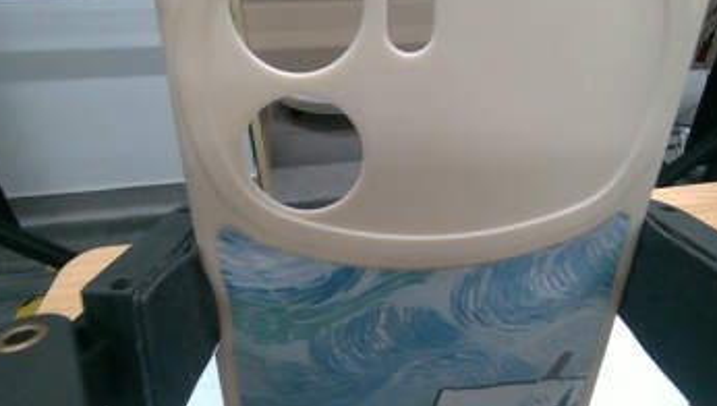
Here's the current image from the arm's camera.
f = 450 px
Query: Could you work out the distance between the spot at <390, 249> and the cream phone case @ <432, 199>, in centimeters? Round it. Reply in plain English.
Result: The spot at <390, 249> and the cream phone case @ <432, 199> are 1 cm apart.
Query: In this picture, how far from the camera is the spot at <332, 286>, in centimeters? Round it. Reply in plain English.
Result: The spot at <332, 286> lies at roughly 7 cm from the camera.
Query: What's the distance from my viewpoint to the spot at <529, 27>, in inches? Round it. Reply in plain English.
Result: The spot at <529, 27> has a depth from the camera of 2 in.
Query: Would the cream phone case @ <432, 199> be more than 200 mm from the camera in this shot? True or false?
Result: False
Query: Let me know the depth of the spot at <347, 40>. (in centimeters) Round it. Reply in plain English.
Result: The camera is separated from the spot at <347, 40> by 122 cm.
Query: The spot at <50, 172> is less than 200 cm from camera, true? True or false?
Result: True
